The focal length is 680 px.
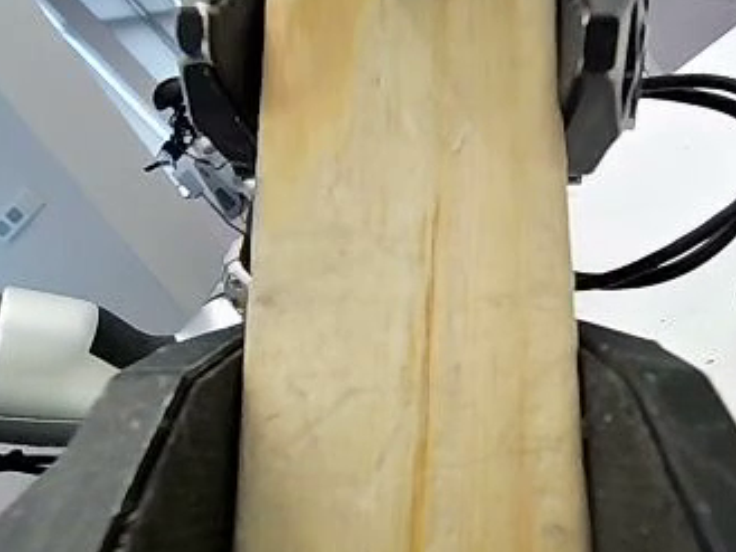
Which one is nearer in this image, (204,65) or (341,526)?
(341,526)

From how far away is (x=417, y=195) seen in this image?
0.294 ft

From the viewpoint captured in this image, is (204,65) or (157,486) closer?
(157,486)

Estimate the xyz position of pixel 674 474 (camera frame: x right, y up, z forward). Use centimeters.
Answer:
(2.8, -1.8, 6.0)

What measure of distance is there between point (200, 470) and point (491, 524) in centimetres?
3.3

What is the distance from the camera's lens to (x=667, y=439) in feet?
0.208

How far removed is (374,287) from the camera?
0.284 ft

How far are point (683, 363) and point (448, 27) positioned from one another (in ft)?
0.179

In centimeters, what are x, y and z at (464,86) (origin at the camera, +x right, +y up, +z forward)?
(1.3, 2.6, 9.2)

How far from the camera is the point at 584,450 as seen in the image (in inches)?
3.16

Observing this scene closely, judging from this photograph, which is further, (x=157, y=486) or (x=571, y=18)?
(x=571, y=18)

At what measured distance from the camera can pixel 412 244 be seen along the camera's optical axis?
0.088 meters

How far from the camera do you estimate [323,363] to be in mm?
84

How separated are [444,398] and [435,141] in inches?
1.35

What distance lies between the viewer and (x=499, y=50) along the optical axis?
9.3 centimetres

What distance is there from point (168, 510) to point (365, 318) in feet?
0.104

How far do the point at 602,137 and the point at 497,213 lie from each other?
2.6cm

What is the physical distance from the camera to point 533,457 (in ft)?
0.254

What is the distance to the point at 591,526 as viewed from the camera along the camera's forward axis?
0.077 meters

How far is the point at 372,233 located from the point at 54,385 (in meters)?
0.288

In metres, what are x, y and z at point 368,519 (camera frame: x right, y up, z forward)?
(0.000, -0.028, 0.076)
